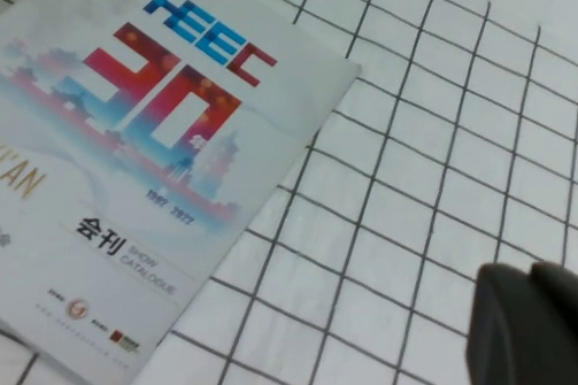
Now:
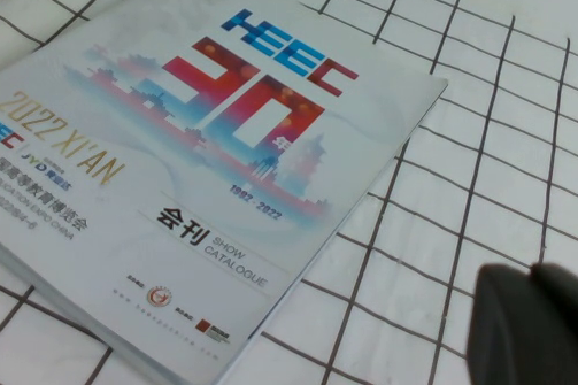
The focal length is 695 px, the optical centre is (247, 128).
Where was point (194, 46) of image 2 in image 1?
[116, 34]
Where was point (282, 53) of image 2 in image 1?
[203, 38]
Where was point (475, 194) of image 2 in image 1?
[376, 181]
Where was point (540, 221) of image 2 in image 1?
[432, 205]
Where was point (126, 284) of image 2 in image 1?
[48, 298]
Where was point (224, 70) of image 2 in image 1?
[145, 62]
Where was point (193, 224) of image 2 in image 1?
[111, 234]
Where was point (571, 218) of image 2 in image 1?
[460, 201]
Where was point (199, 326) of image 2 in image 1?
[112, 337]
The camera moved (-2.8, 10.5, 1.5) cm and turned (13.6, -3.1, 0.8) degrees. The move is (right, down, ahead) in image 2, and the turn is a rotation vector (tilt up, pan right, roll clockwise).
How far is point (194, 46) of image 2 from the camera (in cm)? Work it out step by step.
In image 1: (116, 34)
Lens distortion: small
Corrected for the turn = (116, 34) rotated by (-13.6, 3.1, -0.8) degrees = (155, 201)
Shift in y = 201 - 46 = 155 px
Pixels from centre = 201 - 128 = 73 px
Depth = (focal length * move down - pixels from centre * move ahead) / shift = (695 * 10.5 - 73 * 1.5) / 155 = (7297.5 - 109.5) / 155 = 7188 / 155 = 46.4 cm
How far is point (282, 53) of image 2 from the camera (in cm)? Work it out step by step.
In image 1: (203, 38)
Lens distortion: small
Corrected for the turn = (203, 38) rotated by (-13.6, 3.1, -0.8) degrees = (241, 204)
Shift in y = 204 - 53 = 151 px
Pixels from centre = 204 - 128 = 76 px
Depth = (focal length * move down - pixels from centre * move ahead) / shift = (695 * 10.5 - 76 * 1.5) / 151 = (7297.5 - 114) / 151 = 7183.5 / 151 = 47.6 cm
